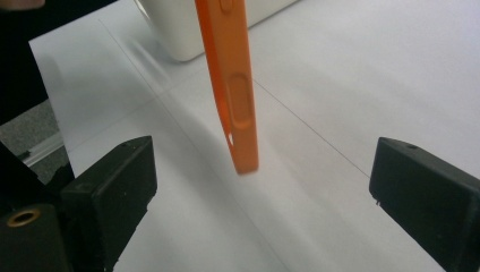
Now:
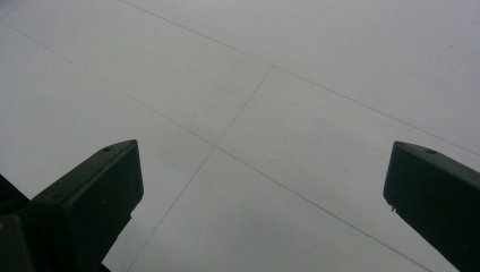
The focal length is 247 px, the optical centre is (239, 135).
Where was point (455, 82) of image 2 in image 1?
out of view
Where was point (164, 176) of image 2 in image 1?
out of view
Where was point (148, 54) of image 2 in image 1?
[314, 203]
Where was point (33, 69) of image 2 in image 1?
[178, 174]
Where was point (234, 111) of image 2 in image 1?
out of view
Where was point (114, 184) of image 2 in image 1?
on the gripper
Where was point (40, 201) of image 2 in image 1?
on the gripper
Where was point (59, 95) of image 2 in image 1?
[199, 225]
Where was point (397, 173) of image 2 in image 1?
on the gripper
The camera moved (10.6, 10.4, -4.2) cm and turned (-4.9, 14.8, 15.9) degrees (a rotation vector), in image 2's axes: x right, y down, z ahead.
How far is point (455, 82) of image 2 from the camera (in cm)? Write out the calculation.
In image 1: out of view, so can't triangulate
Depth by eye ≈ 20.6 cm
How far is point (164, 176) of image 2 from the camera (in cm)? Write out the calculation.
In image 1: out of view, so can't triangulate
Depth by eye ≈ 18.7 cm
